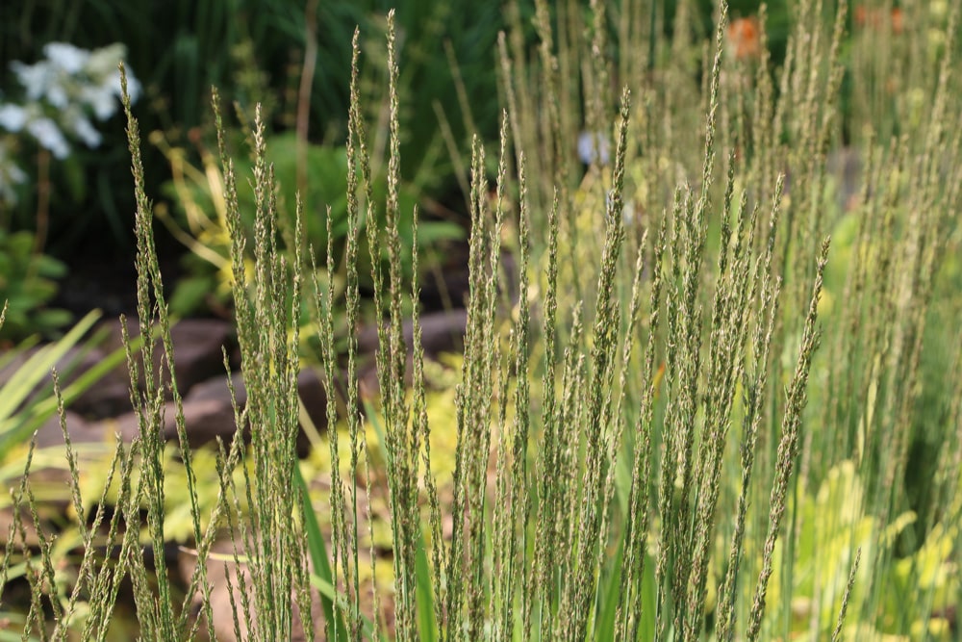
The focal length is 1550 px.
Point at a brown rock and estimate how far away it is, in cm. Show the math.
Position in the image: (187, 349)
Edge pixels: (108, 347), (231, 350)
Apparent size = sqrt((231 - 108)**2 + (350 - 347)**2) = 123 px
Physical size ~ 18.0 cm
Distance = focal length * physical size / apparent size = 1550 * 18.0 / 123 = 226.8 cm
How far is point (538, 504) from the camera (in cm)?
113.4
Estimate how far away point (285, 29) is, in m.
2.707
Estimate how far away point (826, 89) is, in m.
1.368
